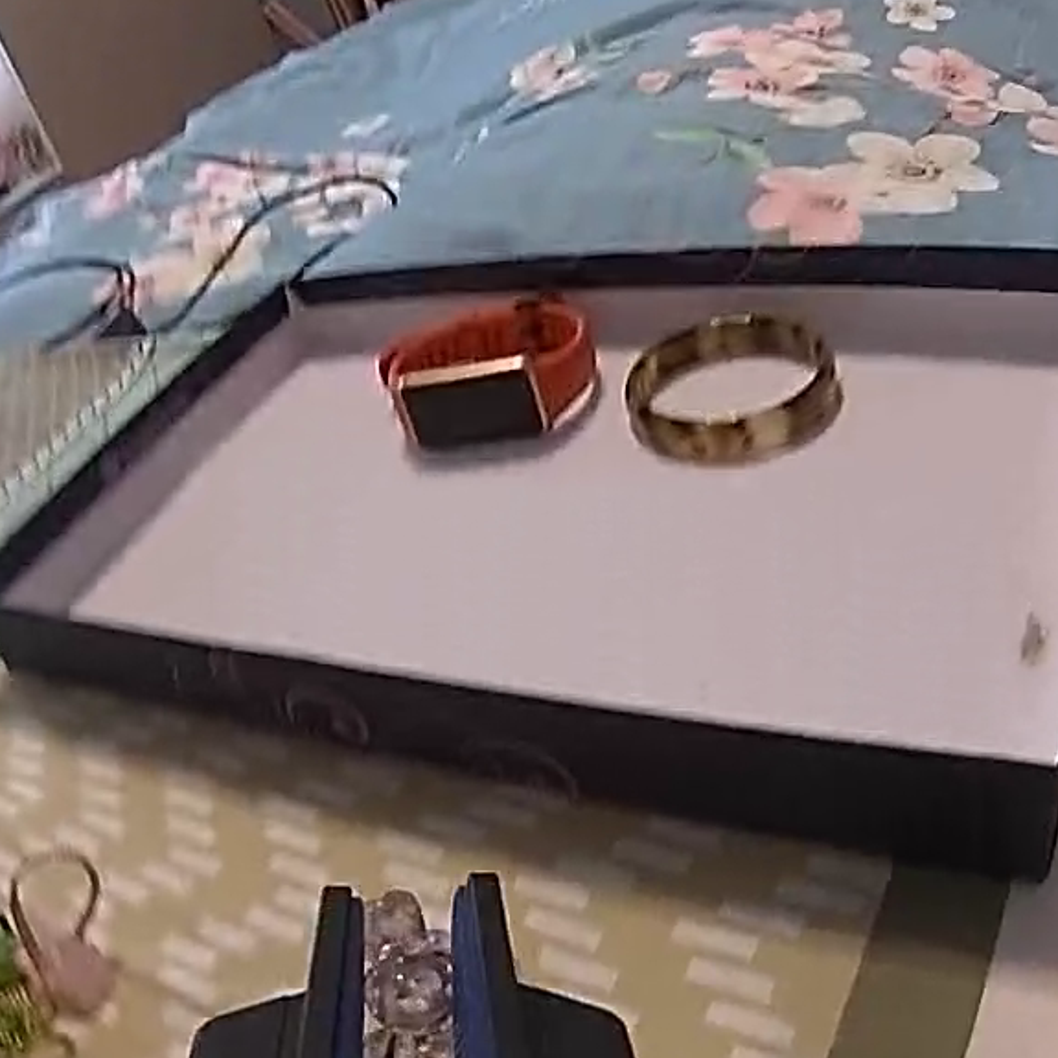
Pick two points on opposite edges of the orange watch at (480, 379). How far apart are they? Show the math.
Real size ~ 6.2 cm
Endpoints: (393, 399), (594, 354)
Size in the image = sqrt((594 - 393)**2 + (399 - 354)**2) = 206 px
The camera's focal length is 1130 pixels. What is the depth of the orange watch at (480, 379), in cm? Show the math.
Depth = focal length * real size / size in the image = 1130 * 6.2 / 206 = 34.0 cm
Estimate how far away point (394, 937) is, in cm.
13.5
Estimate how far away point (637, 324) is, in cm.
34.8
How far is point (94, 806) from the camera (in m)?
0.28
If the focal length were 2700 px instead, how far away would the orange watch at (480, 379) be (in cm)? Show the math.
Depth = focal length * real size / size in the image = 2700 * 6.2 / 206 = 81.3 cm
